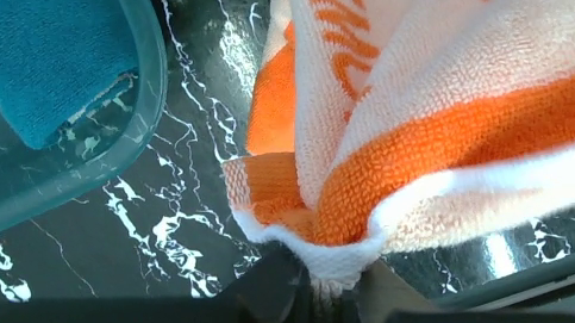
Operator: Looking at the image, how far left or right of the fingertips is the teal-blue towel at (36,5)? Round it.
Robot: Left: 13 centimeters.
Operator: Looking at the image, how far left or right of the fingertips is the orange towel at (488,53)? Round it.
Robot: Right: 4 centimeters.
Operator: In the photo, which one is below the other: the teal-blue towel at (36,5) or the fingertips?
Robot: The fingertips.
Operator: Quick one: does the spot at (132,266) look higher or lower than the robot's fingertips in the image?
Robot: Lower.
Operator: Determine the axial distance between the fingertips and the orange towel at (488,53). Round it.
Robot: 2 centimeters.
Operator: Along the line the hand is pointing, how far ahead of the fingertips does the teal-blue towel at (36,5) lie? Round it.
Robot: 11 centimeters.
